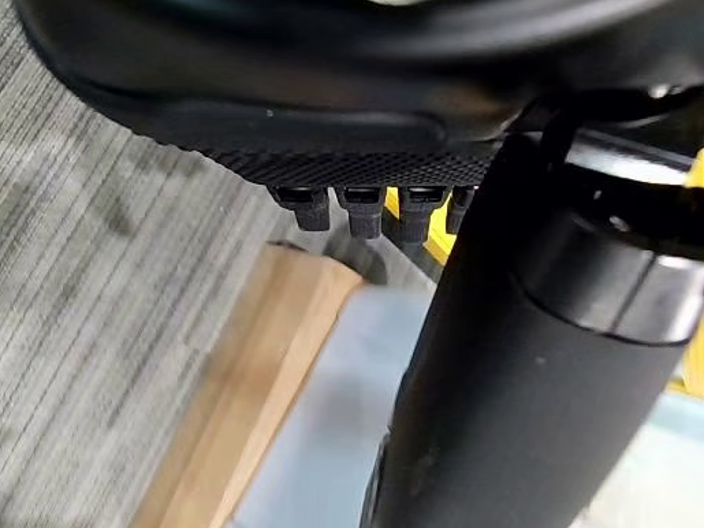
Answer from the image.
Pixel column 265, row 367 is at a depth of 59 cm.
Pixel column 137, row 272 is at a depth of 60 cm.
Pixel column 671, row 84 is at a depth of 4 cm.
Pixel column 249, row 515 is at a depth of 53 cm.
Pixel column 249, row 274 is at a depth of 70 cm.
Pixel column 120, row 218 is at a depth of 58 cm.
